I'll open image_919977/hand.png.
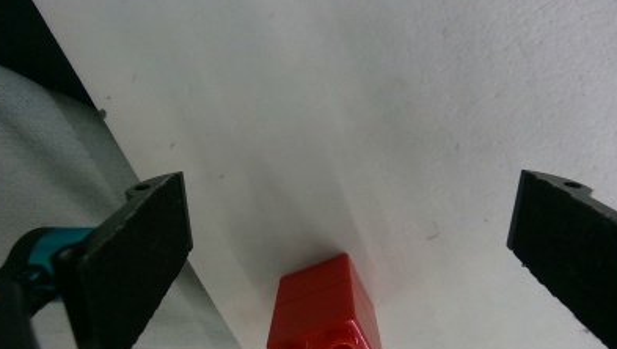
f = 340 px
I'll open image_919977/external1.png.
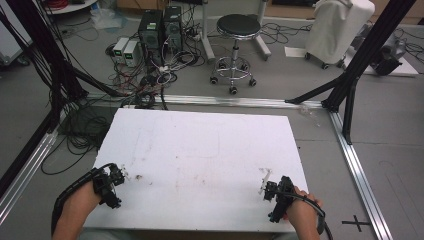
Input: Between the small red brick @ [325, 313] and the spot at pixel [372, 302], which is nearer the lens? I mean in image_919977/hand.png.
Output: The small red brick @ [325, 313].
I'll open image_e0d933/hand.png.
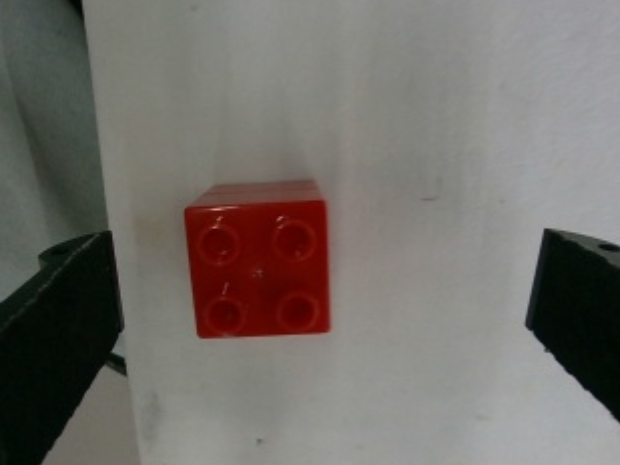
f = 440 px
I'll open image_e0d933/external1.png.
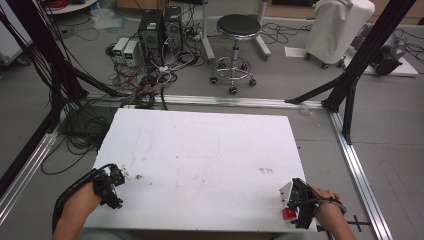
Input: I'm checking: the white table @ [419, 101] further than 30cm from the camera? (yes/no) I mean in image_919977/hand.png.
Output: No.
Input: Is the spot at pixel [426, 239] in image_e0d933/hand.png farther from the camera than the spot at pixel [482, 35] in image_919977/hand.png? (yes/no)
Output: Yes.
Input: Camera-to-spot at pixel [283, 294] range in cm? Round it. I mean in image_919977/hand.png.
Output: 13cm.
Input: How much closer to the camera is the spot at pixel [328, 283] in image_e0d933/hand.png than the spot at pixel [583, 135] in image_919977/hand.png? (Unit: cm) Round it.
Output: 3cm.
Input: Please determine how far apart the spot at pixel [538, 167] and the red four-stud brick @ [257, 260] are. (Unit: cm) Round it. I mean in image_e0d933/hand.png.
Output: 10cm.
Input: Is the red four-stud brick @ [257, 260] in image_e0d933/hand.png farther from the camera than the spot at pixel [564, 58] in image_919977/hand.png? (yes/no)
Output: No.
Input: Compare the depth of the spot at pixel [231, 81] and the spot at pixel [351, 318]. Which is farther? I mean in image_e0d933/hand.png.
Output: The spot at pixel [351, 318].
